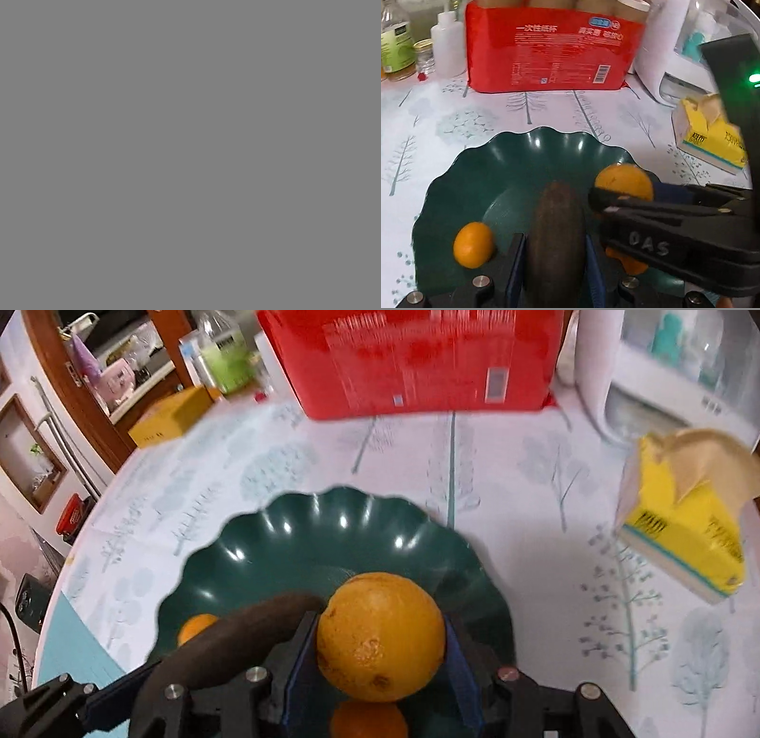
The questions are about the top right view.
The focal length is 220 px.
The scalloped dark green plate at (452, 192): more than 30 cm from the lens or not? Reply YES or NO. NO
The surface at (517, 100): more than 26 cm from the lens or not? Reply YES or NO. YES
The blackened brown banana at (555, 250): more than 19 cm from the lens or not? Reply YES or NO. NO
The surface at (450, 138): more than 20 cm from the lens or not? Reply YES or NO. YES
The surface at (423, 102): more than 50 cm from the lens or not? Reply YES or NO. NO
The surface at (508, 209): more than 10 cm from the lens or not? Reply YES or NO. YES
